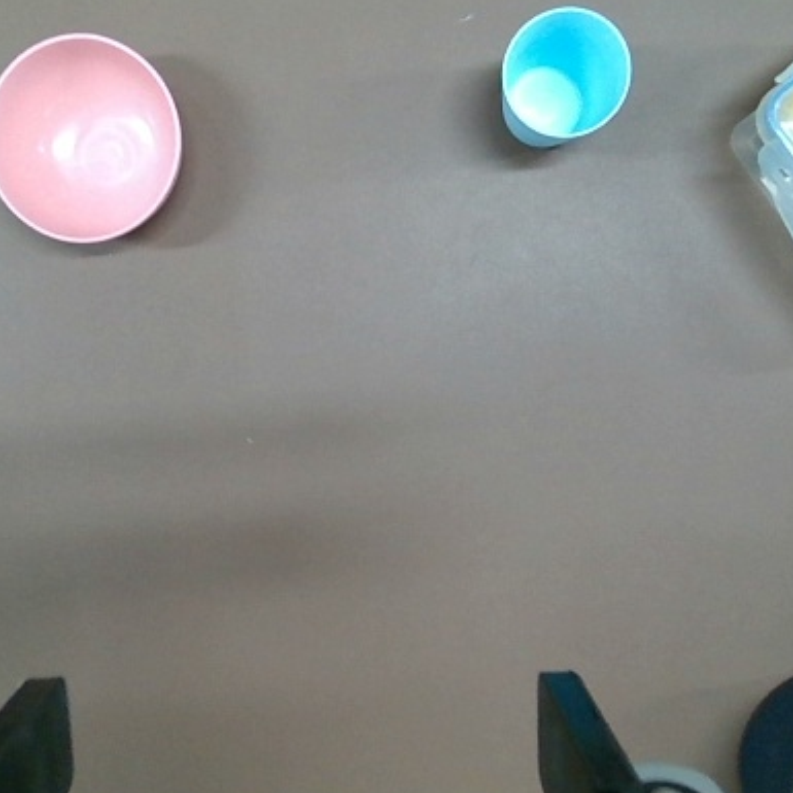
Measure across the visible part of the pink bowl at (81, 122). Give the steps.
Physical span ≈ 13.7 cm
Endpoints: (82, 33), (82, 242)
Span in pixels = 242 − 33 = 209 px
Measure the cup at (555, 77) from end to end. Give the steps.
Physical span ≈ 8.5 cm
Endpoints: (503, 77), (631, 77)
Span in pixels = 631 − 503 = 128 px
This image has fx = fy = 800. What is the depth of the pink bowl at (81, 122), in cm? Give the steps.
Distance from the camera = focal length × physical span ÷ span in pixels = 800 × 13.7 ÷ 209 = 52.4 cm
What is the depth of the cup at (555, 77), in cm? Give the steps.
Distance from the camera = focal length × physical span ÷ span in pixels = 800 × 8.5 ÷ 128 = 53.1 cm
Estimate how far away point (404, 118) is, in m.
0.562
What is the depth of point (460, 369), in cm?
57.8
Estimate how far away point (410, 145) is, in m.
0.564
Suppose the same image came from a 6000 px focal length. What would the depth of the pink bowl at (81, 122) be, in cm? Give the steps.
Distance from the camera = focal length × physical span ÷ span in pixels = 6000 × 13.7 ÷ 209 = 393.3 cm
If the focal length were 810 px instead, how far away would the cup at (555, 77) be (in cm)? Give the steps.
Distance from the camera = focal length × physical span ÷ span in pixels = 810 × 8.5 ÷ 128 = 53.8 cm
